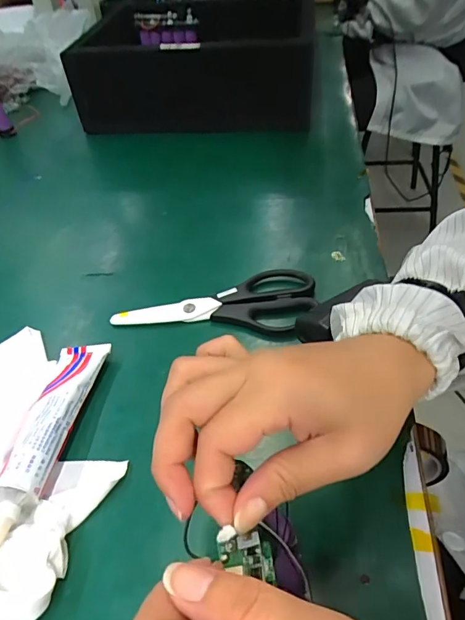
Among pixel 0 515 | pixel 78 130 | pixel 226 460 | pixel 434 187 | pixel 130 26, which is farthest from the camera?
pixel 434 187

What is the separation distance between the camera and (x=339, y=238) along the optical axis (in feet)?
1.53

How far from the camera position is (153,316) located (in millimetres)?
405

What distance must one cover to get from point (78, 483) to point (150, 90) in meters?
0.61

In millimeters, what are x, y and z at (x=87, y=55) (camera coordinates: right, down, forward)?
(-207, -364, 623)

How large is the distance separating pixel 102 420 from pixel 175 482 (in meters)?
0.18

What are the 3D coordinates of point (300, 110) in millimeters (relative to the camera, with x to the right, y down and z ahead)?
(121, -357, 778)

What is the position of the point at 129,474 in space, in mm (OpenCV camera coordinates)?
(-73, 116, 307)

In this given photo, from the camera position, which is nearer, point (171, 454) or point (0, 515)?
point (171, 454)

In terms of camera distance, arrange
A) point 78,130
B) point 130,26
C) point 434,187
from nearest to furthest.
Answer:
point 78,130 < point 130,26 < point 434,187

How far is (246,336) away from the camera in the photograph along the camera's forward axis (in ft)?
1.27

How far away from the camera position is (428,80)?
4.019ft

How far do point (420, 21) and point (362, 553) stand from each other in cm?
131.0

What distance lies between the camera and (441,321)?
0.23 metres

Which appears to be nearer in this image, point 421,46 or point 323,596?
point 323,596

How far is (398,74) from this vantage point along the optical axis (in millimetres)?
1191

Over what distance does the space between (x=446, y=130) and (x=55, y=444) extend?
136.2 cm

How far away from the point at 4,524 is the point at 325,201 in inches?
17.23

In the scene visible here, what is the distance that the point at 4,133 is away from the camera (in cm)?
69.7

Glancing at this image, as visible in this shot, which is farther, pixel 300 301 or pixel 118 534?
pixel 300 301

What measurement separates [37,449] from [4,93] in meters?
0.73

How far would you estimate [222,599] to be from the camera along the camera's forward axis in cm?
13.8

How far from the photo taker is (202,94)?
68.7 cm
